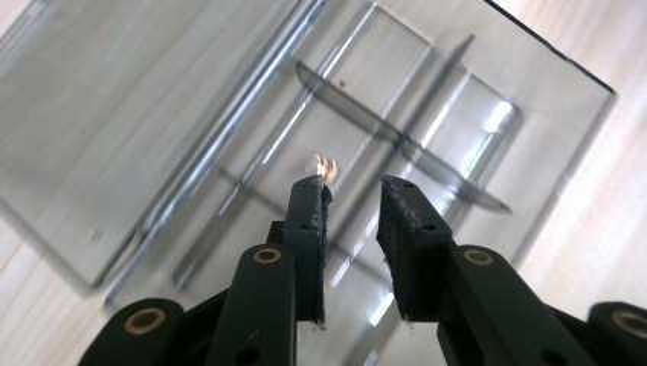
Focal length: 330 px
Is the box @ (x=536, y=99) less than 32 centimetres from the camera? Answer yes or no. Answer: yes
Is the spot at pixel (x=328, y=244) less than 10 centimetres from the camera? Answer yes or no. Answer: no
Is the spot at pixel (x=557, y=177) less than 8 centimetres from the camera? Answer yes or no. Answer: no
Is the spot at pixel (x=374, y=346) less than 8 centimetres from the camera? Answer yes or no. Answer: no
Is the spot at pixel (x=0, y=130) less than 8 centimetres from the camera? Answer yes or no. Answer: no
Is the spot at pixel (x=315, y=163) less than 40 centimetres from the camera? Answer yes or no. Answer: yes
